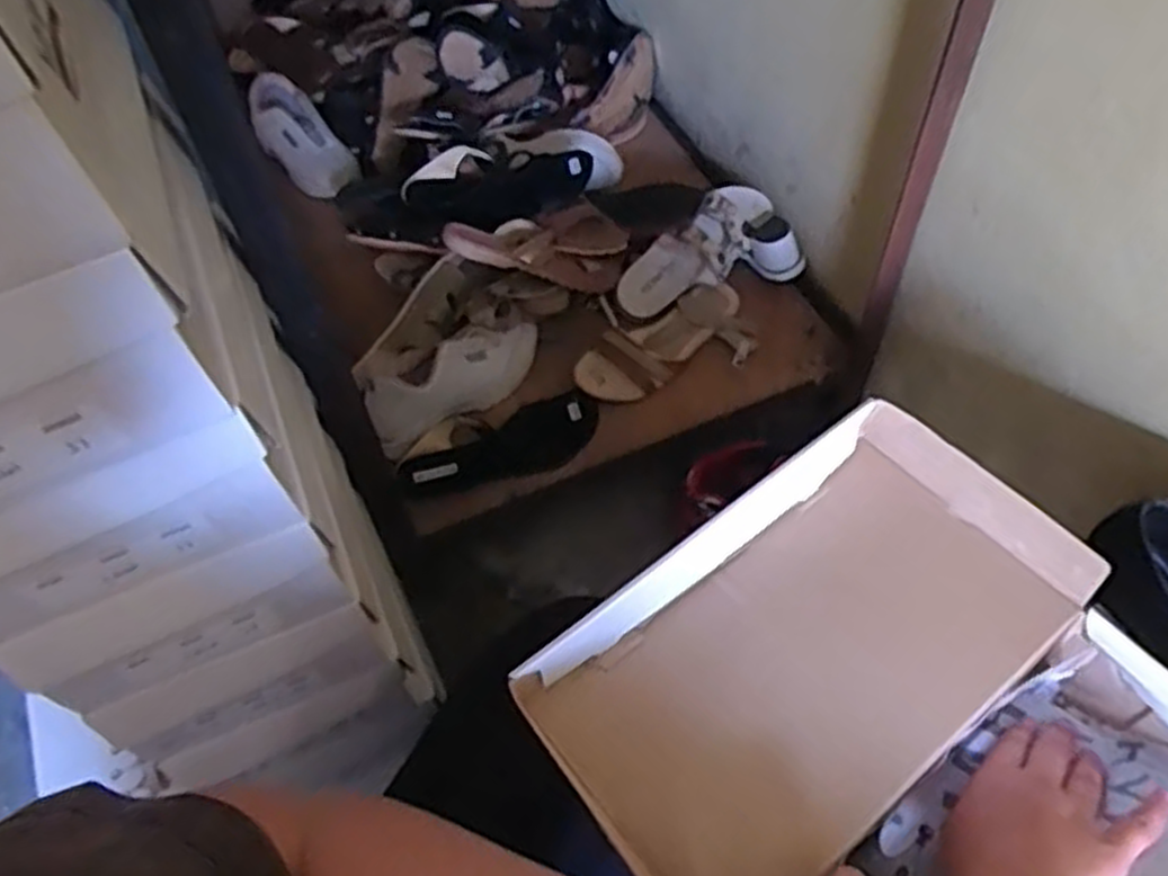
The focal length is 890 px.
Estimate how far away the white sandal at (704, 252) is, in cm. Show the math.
Edges: (629, 316), (762, 194)
Physical span ≈ 22.1 cm
Span in pixels = √((762 - 629)² + (316 - 194)²) = 180 px
Distance = focal length × physical span / span in pixels = 890 × 22.1 / 180 = 109.3 cm
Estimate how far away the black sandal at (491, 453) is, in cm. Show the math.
Edges: (399, 482), (599, 416)
Physical span ≈ 23.4 cm
Span in pixels = √((599 - 399)² + (482 - 416)²) = 211 px
Distance = focal length × physical span / span in pixels = 890 × 23.4 / 211 = 98.7 cm
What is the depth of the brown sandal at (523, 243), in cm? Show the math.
Edges: (445, 225), (620, 274)
Physical span ≈ 21.3 cm
Span in pixels = √((620 - 445)² + (274 - 225)²) = 182 px
Distance = focal length × physical span / span in pixels = 890 × 21.3 / 182 = 104.2 cm
